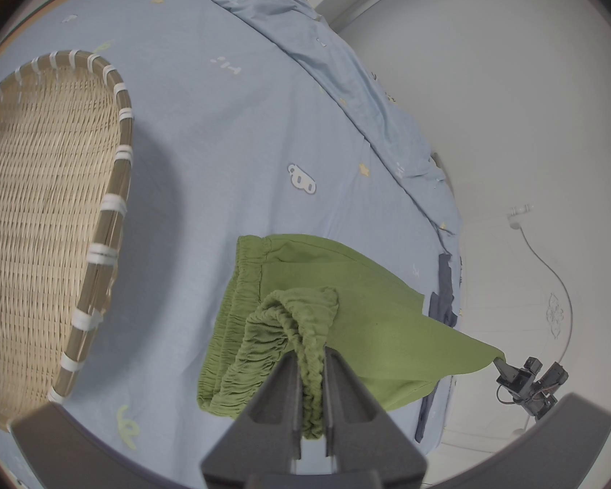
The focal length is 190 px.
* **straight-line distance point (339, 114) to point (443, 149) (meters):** 1.44
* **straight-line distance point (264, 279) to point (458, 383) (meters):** 1.16
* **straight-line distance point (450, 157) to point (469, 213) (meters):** 0.51
